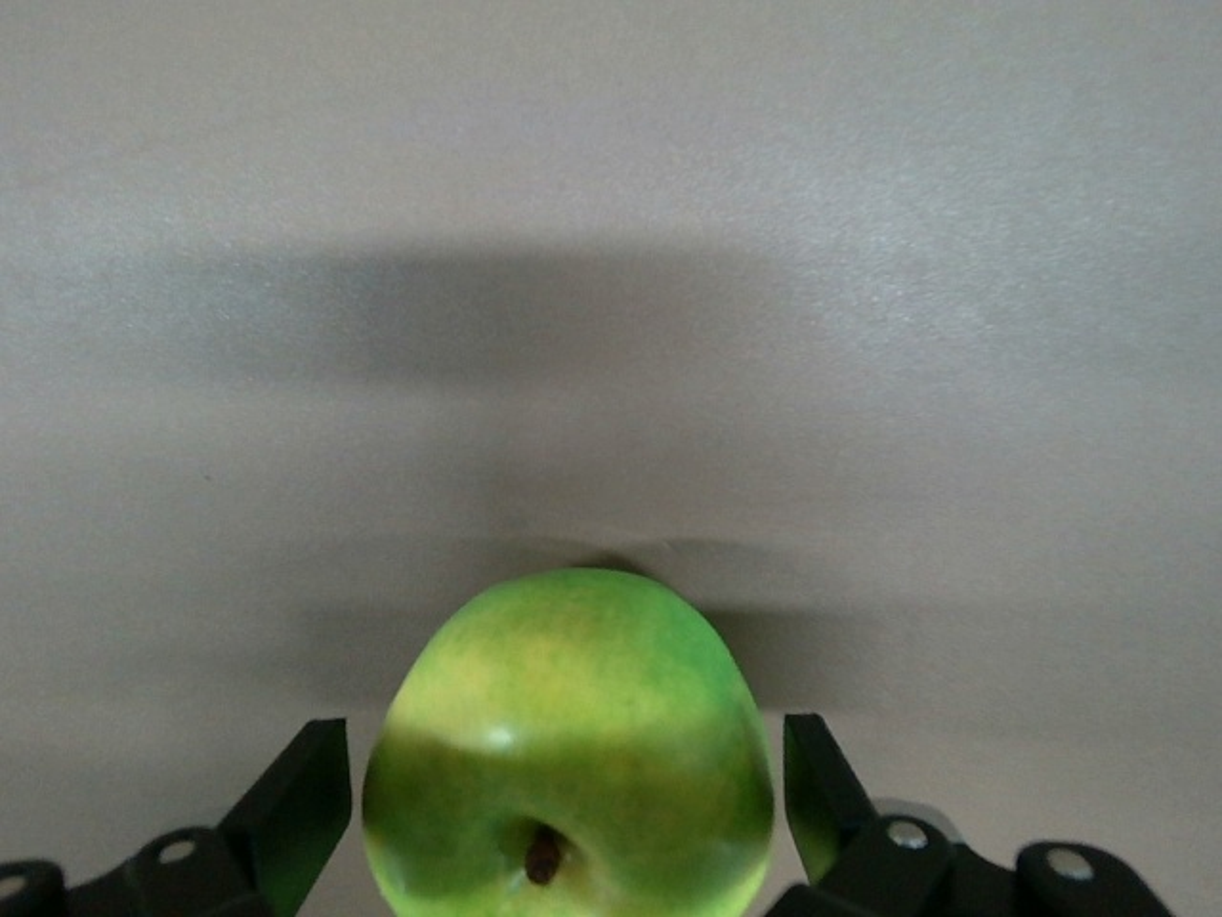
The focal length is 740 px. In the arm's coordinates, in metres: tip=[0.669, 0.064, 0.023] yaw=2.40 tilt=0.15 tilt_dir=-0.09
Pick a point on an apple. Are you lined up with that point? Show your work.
Apple: at (569, 755)
Going straight down, the gripper lands at: (566, 730)
Offset right in the picture ≈ 0.008 m
Offset up in the picture ≈ 0.019 m, after correcting for the viewing angle (in raw pixels, the point is below the landing spot)
Picture right, in the arm's axes = (cos(yaw), sin(yaw)) = (cos(2.40), sin(2.40)) = (-0.737, 0.675)
Picture up, in the arm's axes = (-sin(yaw), cos(yaw)) = (-0.675, -0.737)
Move = offset right × picture right + offset up × picture up = 0.008 × (-0.737, 0.675) + 0.019 × (-0.675, -0.737) = (-0.019, -0.009) m
New position = tip + move = (0.669, 0.064) + (-0.019, -0.009) = (0.650, 0.055) m
Distance to move = √((-0.019)² + (-0.009)²) = 0.021 m
Lined up (within 0.02 m)? 0.021 ≥ 0.02, so no
